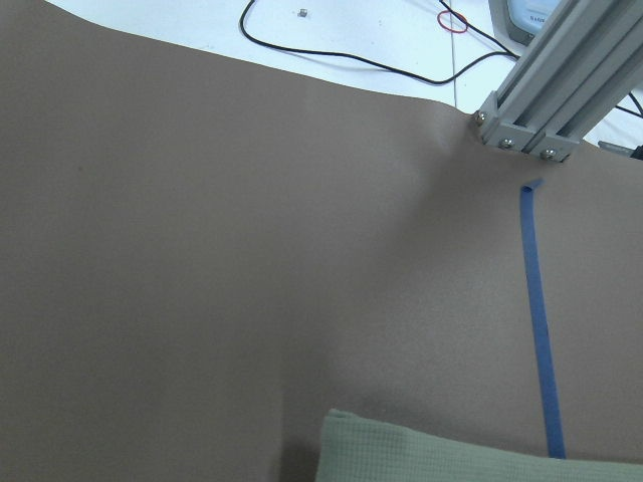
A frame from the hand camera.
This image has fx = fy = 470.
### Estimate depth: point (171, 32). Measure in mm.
Approximately 469 mm.

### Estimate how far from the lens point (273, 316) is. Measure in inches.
Approximately 9.6 in.

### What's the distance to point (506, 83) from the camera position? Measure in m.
0.317 m, roughly.

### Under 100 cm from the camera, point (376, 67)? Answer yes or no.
yes

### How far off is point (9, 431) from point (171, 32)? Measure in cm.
They're about 40.0 cm apart.

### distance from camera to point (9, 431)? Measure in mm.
The camera is 196 mm from point (9, 431).

